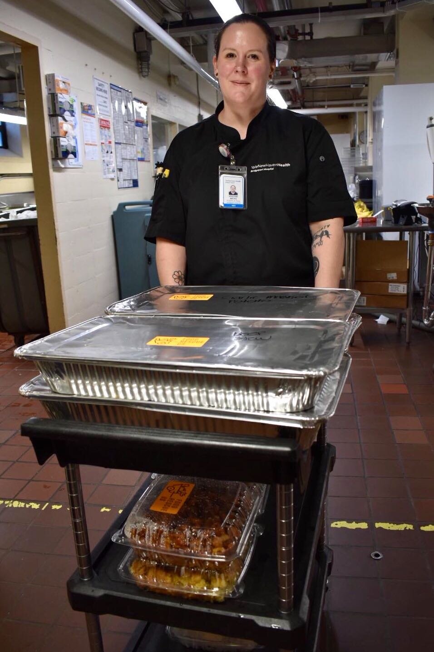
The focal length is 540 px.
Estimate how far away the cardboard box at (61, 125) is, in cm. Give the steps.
Opposite edges: (49, 127), (74, 127)
Actual size ≈ 18.1 cm
Size in pixels = 74 - 49 = 25 px
Distance = focal length × actual size / size in pixels = 540 × 18.1 / 25 = 391.0 cm
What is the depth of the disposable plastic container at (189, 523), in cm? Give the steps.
Opposite edges: (112, 538), (266, 487)
Actual size ≈ 29.7 cm
Size in pixels = √((266 - 112)² + (538 - 487)²) = 162 px
Distance = focal length × actual size / size in pixels = 540 × 29.7 / 162 = 99.0 cm
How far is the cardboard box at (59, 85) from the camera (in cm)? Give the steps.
Opposite edges: (46, 84), (70, 84)
Actual size ≈ 17.6 cm
Size in pixels = 70 - 46 = 24 px
Distance = focal length × actual size / size in pixels = 540 × 17.6 / 24 = 396.0 cm
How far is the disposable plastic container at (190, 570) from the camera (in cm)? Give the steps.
Opposite edges: (119, 573), (254, 549)
Actual size ≈ 23.7 cm
Size in pixels = √((254 - 119)² + (573 - 549)²) = 137 px
Distance = focal length × actual size / size in pixels = 540 × 23.7 / 137 = 93.4 cm
